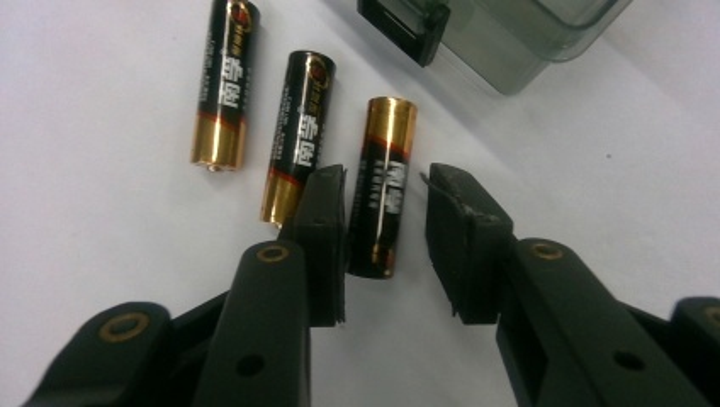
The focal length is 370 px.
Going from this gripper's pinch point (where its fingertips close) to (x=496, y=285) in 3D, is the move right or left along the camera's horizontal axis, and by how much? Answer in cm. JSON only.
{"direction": "right", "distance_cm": 1.9}

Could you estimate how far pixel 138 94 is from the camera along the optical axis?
118mm

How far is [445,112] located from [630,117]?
0.175ft

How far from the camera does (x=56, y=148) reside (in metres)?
0.119

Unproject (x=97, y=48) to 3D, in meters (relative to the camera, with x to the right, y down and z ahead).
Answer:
(-0.086, -0.051, 0.120)

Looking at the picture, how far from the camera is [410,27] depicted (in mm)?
91

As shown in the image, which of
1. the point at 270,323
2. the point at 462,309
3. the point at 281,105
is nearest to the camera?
the point at 270,323

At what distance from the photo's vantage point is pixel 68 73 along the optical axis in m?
0.120

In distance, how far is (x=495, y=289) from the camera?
0.245ft

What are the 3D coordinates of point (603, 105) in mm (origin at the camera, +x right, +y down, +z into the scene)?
(72, -29, 107)

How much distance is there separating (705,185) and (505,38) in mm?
77

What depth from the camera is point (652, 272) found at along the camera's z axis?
104 millimetres

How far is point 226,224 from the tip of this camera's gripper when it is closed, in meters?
0.050

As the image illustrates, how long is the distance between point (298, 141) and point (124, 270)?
0.070 m

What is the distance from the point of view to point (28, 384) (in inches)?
4.60

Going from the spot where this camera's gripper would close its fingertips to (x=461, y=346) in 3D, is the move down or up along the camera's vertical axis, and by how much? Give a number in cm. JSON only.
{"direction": "down", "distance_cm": 3.3}

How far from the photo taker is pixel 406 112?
0.101 m

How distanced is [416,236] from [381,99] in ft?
0.133

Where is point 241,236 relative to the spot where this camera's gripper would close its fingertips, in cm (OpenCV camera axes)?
(-4.5, 0.2, 0.1)

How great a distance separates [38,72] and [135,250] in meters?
0.069

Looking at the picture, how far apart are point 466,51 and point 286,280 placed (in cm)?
7.8

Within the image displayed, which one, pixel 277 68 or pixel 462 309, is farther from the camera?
pixel 277 68

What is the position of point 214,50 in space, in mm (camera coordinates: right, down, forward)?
(-41, -44, 104)

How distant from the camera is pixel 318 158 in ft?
0.344

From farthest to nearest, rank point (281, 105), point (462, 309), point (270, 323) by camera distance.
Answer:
1. point (281, 105)
2. point (462, 309)
3. point (270, 323)
